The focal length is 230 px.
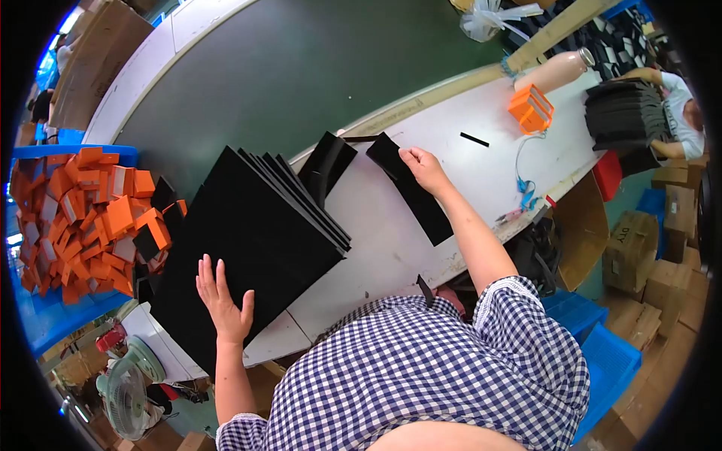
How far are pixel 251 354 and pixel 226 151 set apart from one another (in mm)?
610

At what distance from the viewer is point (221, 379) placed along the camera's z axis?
0.29 m

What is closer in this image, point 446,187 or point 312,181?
point 446,187

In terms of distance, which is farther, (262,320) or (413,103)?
(413,103)

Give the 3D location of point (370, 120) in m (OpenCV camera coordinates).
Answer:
(0.018, -0.226, 0.495)

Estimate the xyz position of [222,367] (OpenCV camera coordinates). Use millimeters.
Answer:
(-256, 269, 300)

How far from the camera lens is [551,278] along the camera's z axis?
539 millimetres

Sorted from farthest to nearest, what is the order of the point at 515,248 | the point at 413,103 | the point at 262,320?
the point at 515,248, the point at 413,103, the point at 262,320

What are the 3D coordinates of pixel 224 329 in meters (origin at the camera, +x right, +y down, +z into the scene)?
(-0.248, 0.199, 0.329)

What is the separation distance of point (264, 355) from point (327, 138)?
0.64 m

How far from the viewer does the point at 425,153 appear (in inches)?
17.35

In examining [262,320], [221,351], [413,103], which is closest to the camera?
[221,351]

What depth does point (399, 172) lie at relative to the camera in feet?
1.52

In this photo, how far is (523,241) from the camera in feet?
1.83

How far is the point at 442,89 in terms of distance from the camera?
0.48m

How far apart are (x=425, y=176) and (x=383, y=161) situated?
0.301 ft

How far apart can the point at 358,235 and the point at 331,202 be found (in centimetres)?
9.7

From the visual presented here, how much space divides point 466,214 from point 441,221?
0.241 ft

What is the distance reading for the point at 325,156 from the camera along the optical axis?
1.563ft

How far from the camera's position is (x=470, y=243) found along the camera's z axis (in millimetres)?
371

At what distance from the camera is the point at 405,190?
1.523 ft

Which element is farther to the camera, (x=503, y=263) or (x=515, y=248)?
(x=515, y=248)

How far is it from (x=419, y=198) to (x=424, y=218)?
1.64 inches
